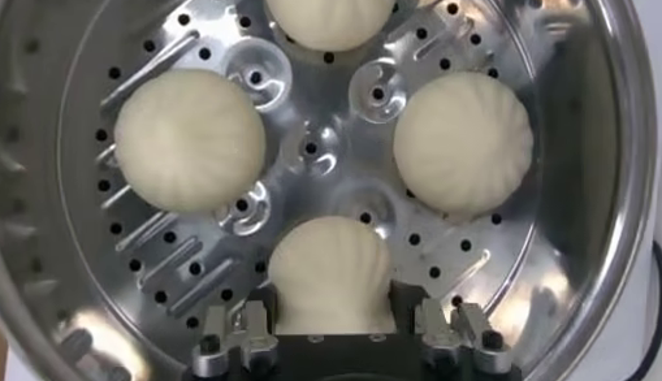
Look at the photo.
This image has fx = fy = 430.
between the point at (1,223) and the point at (540,314) which is further from camera
Format: JSON
=> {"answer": "point at (540,314)"}
Work out how far the point at (588,195) is from the camera's viewpoint. (in cm) No need to be exact. Format: JSON
=> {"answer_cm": 21}
How much farther off is the point at (180,55) than the point at (263,349)? (in cm) No need to be exact. Format: JSON
=> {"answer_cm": 10}
What distance separates the point at (368,238) from the camera? (in cm) No need to be exact. Format: JSON
=> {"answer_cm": 23}
What's the camera's distance to the point at (78,85)? (in cm) No need to be exact. Format: JSON
=> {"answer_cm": 23}
What is the Euclidean distance between the point at (540,314) and the point at (1,223)? (in cm) No need to be exact. Format: JSON
=> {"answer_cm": 25}
